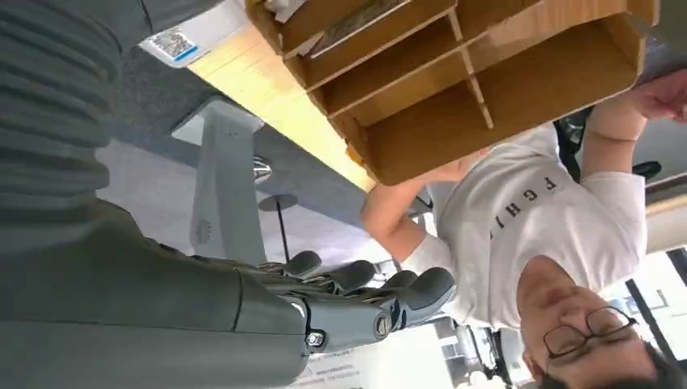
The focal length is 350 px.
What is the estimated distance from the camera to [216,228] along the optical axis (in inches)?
50.79

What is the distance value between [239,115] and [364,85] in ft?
4.547

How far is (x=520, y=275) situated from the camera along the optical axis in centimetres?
74.1

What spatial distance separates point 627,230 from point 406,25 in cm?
79.5

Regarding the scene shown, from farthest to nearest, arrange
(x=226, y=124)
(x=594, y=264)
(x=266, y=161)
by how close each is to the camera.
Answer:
(x=266, y=161)
(x=226, y=124)
(x=594, y=264)

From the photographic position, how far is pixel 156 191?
6.590ft

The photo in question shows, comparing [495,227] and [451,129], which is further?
[495,227]

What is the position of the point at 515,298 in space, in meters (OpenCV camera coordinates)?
(0.363, 0.215, 0.737)

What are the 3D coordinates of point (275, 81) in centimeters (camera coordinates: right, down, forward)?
(-6.7, -11.4, 34.6)

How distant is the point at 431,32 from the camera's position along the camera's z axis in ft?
0.735

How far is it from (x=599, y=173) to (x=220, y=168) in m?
1.218

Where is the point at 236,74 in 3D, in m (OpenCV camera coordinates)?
(-0.100, -0.113, 0.324)

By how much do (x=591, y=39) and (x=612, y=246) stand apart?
2.134ft

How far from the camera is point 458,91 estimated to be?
0.925ft

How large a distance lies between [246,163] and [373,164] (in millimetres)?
1301

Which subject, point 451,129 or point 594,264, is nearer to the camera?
point 451,129

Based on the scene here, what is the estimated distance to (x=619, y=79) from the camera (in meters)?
0.235

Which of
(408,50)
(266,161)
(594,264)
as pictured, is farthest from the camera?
(266,161)

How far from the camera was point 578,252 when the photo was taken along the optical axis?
0.727 metres

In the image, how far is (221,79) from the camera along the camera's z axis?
323mm

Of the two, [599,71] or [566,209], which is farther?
[566,209]

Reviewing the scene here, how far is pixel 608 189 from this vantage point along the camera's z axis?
0.764 meters

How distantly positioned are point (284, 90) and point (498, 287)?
2.084 feet
